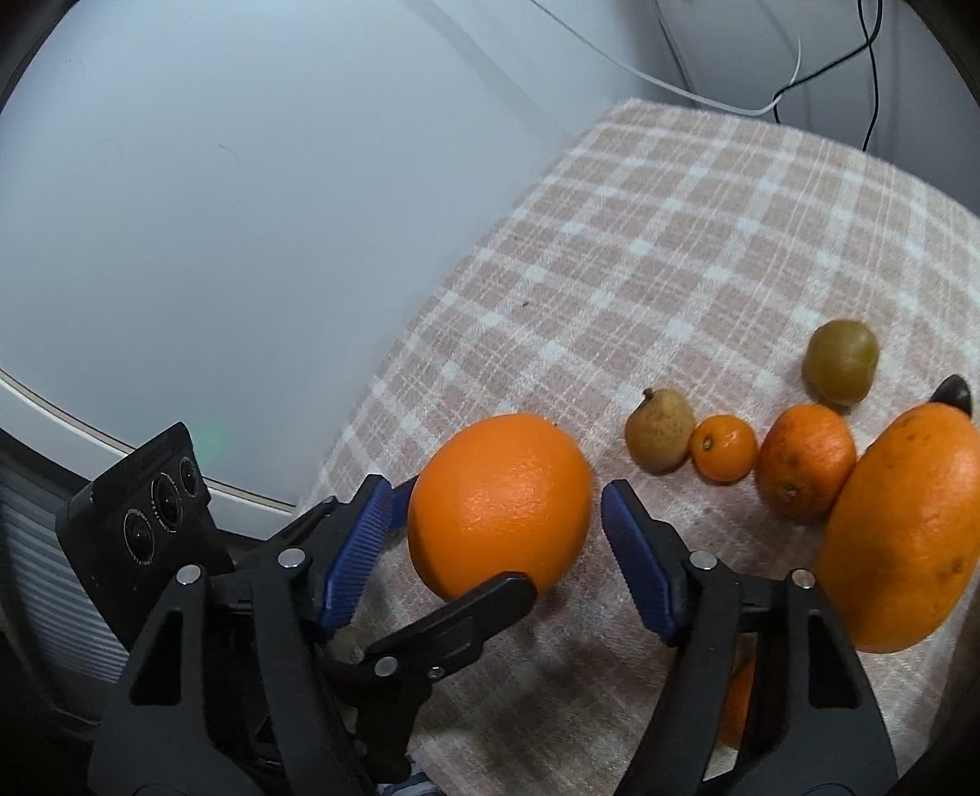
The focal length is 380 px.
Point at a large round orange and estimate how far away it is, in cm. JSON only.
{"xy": [501, 498], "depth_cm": 10.6}
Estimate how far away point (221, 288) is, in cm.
17.9
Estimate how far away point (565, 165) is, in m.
0.250
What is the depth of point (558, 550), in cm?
10.8
